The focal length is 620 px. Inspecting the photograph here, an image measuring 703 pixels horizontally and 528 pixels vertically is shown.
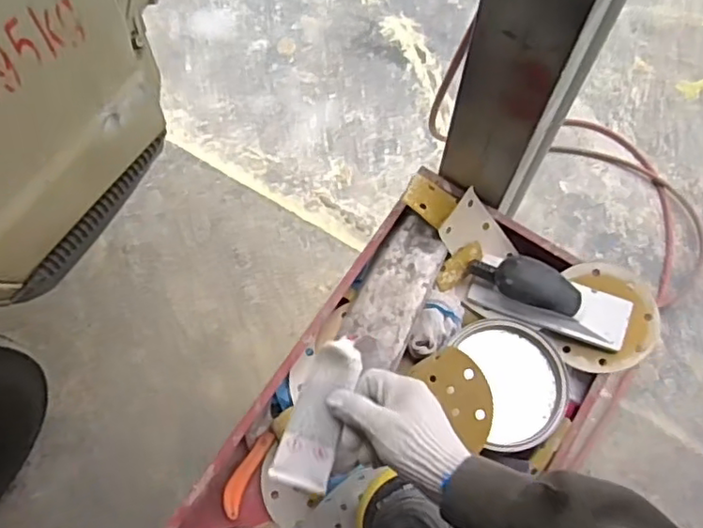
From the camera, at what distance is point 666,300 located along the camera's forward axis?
62.21 inches

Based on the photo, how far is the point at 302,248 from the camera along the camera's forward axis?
62.94 inches

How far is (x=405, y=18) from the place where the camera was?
186.3 cm

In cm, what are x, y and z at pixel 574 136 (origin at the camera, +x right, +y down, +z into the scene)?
(62.5, -35.5, 172.9)

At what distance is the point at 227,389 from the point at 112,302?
36.3 centimetres

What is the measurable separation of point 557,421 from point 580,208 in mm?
1064

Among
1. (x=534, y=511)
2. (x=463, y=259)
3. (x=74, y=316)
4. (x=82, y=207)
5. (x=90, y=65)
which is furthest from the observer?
(x=74, y=316)

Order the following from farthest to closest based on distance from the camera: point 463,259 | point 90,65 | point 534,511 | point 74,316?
point 74,316
point 90,65
point 463,259
point 534,511

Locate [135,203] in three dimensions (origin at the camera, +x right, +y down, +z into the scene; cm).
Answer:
(-55.7, -15.6, 164.0)

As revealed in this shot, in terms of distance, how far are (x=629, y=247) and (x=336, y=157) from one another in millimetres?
817

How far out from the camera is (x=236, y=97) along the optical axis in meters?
1.784

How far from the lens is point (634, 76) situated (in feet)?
5.878

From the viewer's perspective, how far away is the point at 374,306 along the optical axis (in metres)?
0.789

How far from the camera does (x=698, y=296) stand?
1565 millimetres

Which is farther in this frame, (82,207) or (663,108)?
(663,108)

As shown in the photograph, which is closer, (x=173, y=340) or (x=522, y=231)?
(x=522, y=231)

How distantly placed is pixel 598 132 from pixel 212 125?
3.512 ft

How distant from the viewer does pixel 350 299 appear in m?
0.798

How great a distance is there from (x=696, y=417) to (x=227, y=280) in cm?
120.3

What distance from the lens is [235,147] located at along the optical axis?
5.673 feet

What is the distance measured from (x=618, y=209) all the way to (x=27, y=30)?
1.419m

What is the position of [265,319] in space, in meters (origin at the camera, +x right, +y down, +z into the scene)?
(-0.211, 0.138, 1.530)

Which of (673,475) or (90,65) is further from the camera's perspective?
(673,475)
